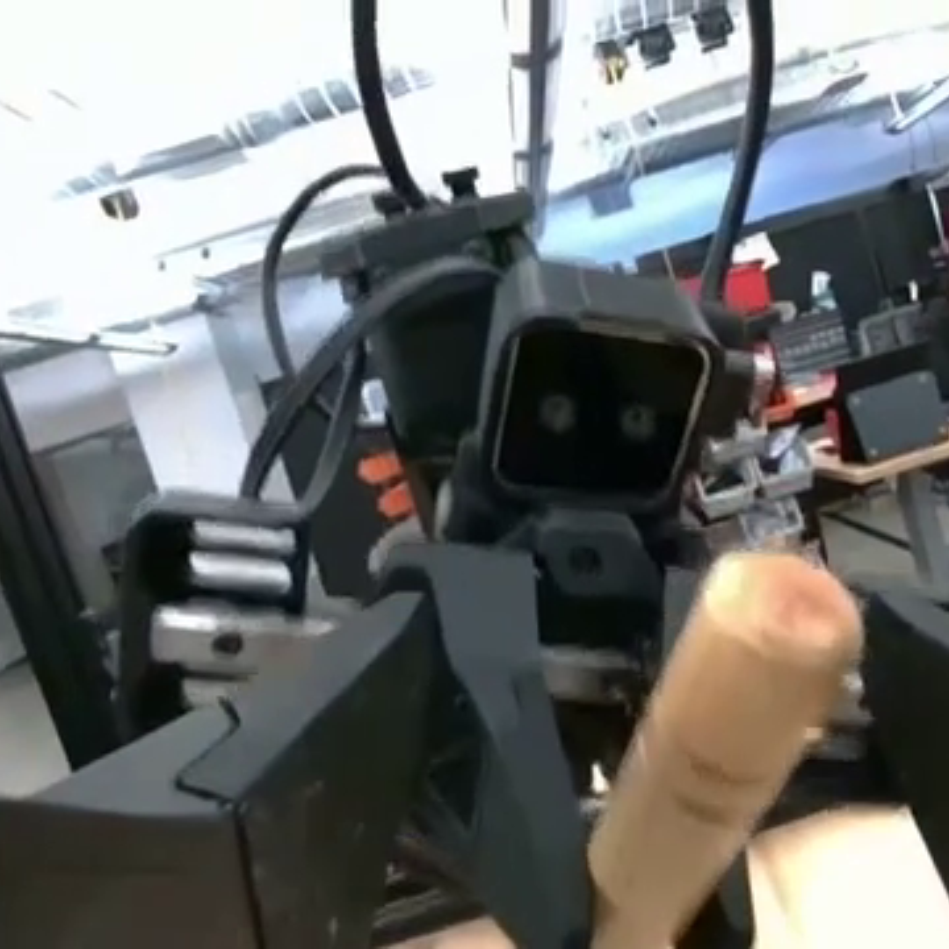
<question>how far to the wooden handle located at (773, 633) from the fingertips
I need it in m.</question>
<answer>0.033</answer>
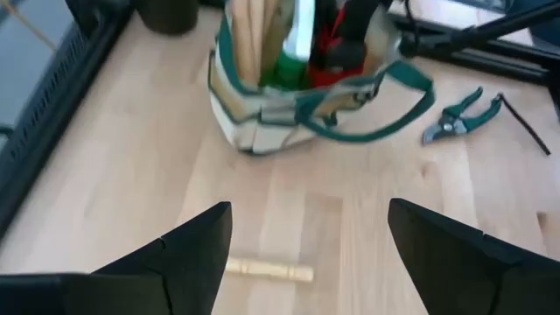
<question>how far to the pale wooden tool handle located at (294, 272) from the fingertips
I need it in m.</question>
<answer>0.225</answer>
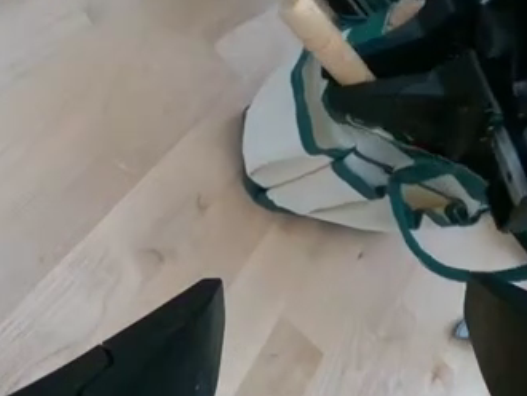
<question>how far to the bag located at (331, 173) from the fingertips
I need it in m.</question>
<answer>0.236</answer>
